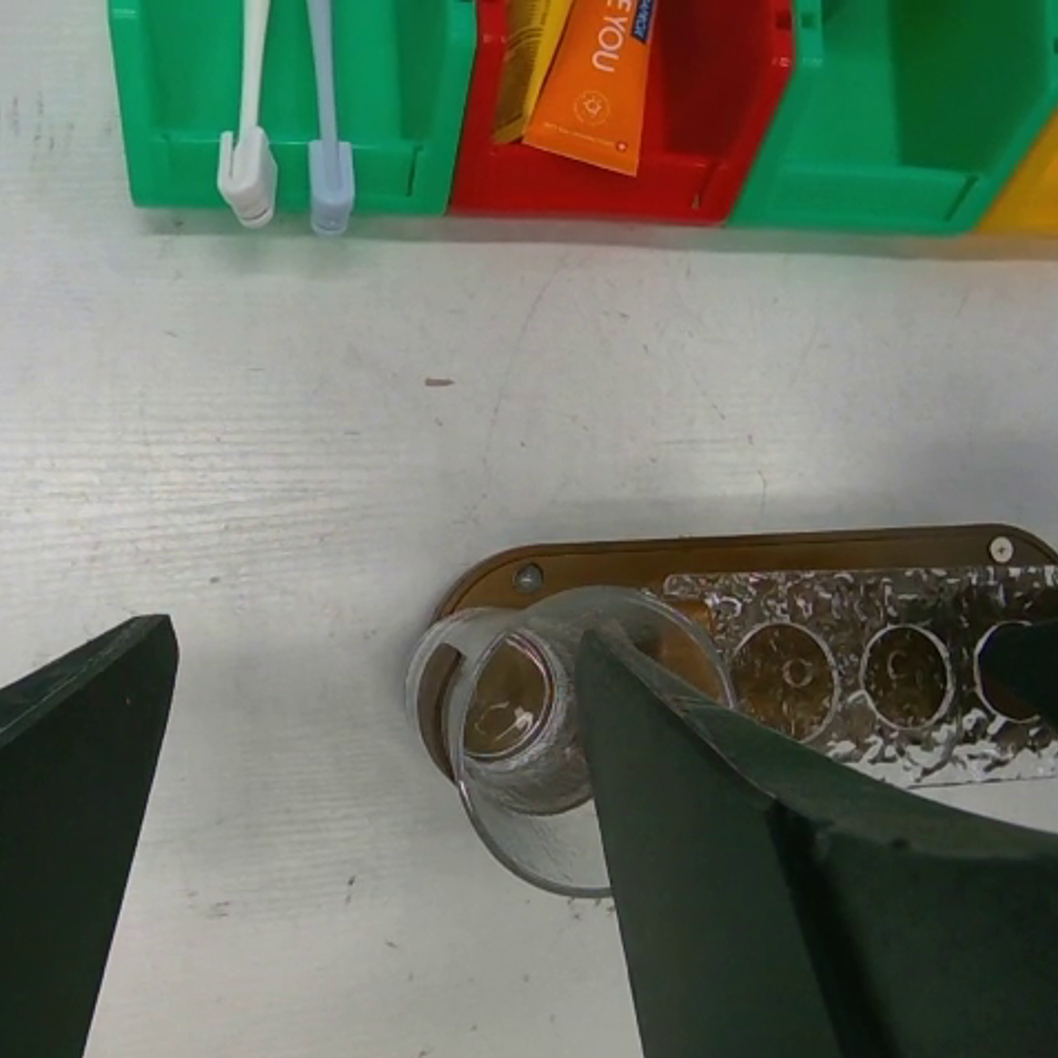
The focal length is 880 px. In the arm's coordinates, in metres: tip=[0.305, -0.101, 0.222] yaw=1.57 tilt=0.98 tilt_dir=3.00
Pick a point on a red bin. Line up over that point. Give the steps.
Red bin: at (724, 54)
Where the gripper would land: (290, 623)
Offset right in the picture ~ 0.157 m
Offset up in the picture ~ 0.222 m
Picture right, in the arm's axes = (cos(yaw), sin(yaw)) = (cos(1.57), sin(1.57)) = (0.001, 1.000)
Picture up, in the arm's axes = (-sin(yaw), cos(yaw)) = (-1.000, 0.001)
Move = offset right * picture right + offset up * picture up = 0.157 * (0.001, 1.000) + 0.222 * (-1.000, 0.001) = (-0.222, 0.157) m
Target = tip + move = (0.305, -0.101) + (-0.222, 0.157) = (0.083, 0.056) m
Distance to move = sqrt((-0.222)**2 + 0.157**2) = 0.272 m
Lined up before moving (within 0.02 m)? 0.272 >= 0.02, so no
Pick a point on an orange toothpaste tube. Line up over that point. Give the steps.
Orange toothpaste tube: at (586, 120)
Where the gripper would land: (290, 623)
Offset right in the picture ~ 0.105 m
Offset up in the picture ~ 0.195 m
Picture right, in the arm's axes = (cos(yaw), sin(yaw)) = (cos(1.57), sin(1.57)) = (0.001, 1.000)
Picture up, in the arm's axes = (-sin(yaw), cos(yaw)) = (-1.000, 0.001)
Move = offset right * picture right + offset up * picture up = 0.105 * (0.001, 1.000) + 0.195 * (-1.000, 0.001) = (-0.195, 0.105) m
Target = tip + move = (0.305, -0.101) + (-0.195, 0.105) = (0.110, 0.004) m
Distance to move = sqrt((-0.195)**2 + 0.105**2) = 0.221 m
Lined up before moving (within 0.02 m)? 0.221 >= 0.02, so no
